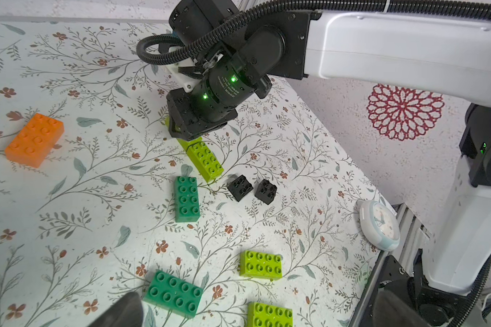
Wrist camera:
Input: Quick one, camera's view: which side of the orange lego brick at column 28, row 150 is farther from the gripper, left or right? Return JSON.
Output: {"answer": "left"}
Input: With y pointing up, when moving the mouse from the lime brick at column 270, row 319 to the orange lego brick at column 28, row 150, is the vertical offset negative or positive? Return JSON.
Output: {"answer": "positive"}
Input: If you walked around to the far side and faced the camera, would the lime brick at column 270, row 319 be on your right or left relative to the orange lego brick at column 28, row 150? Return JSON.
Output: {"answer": "left"}
